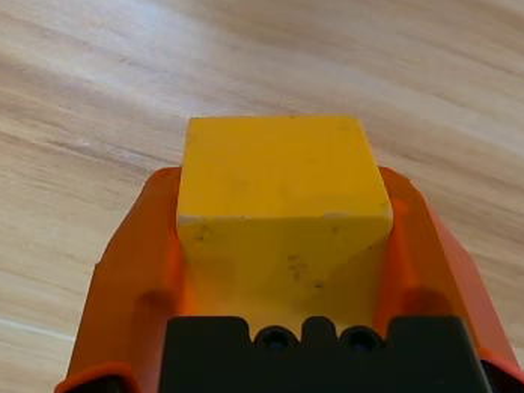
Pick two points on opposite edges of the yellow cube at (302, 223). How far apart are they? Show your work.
Physical size: about 4.1 cm
Edge pixels: (178, 226), (390, 222)
Size in the image = sqrt((390 - 178)^2 + (226 - 222)^2) = 212 px
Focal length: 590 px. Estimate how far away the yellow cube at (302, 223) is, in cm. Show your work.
Distance = focal length * physical size / size in the image = 590 * 4.1 / 212 = 11.4 cm
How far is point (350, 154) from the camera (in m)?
0.126
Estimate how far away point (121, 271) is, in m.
0.106
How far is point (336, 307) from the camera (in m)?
0.128
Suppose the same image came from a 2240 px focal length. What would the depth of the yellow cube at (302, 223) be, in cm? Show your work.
Distance = focal length * physical size / size in the image = 2240 * 4.1 / 212 = 43.3 cm
